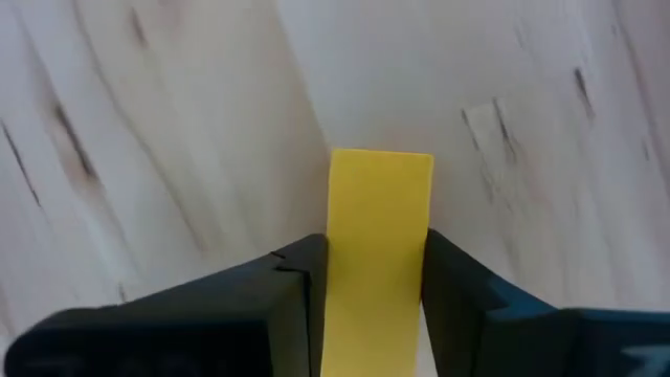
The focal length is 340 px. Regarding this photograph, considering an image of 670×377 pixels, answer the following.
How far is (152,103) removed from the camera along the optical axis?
9.8 centimetres

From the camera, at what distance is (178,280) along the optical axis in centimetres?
10.5

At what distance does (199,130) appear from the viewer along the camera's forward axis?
99 millimetres

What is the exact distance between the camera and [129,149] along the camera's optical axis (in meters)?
0.100

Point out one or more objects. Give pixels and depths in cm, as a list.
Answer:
- yellow bar block (379, 246): 9.5 cm

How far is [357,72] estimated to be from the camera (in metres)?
0.096

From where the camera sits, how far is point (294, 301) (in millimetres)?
64

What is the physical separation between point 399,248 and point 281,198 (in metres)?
0.037

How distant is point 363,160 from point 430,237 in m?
0.029

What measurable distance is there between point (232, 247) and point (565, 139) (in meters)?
0.102

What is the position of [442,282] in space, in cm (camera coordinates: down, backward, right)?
(2.1, -8.0, 2.5)

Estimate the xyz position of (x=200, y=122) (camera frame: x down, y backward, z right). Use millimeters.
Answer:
(-20, -99, -40)

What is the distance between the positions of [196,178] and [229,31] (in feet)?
0.142

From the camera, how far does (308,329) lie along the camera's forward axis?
0.076 meters

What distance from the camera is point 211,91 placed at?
97 mm
